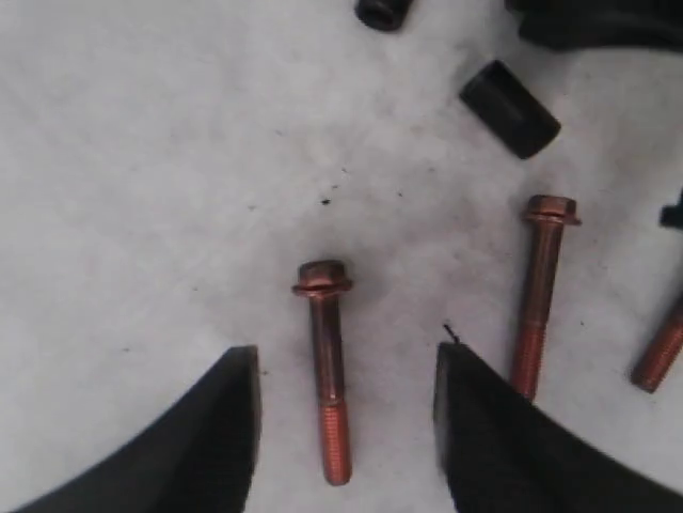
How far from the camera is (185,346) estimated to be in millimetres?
178

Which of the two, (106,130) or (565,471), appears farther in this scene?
(106,130)

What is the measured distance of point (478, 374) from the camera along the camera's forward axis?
0.098 meters

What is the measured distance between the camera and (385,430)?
7.52 inches

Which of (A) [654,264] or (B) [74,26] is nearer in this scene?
(B) [74,26]

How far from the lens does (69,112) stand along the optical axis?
0.174 m

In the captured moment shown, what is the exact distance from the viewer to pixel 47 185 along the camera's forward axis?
0.172 meters

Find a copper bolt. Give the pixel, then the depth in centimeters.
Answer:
(326, 374), 17.7 centimeters

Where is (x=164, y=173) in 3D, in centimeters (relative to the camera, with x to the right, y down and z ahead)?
(-6.0, -2.0, 17.9)

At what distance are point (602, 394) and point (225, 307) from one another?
14.9cm

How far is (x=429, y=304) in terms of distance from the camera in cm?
19.5

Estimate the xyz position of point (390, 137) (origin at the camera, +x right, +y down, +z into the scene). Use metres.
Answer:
(0.018, -0.036, 0.194)

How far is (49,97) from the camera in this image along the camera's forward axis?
17.3cm

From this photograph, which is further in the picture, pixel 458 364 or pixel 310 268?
pixel 310 268

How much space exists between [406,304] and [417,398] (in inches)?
1.36

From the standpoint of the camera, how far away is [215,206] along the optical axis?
0.595ft

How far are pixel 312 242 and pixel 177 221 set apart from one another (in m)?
0.046
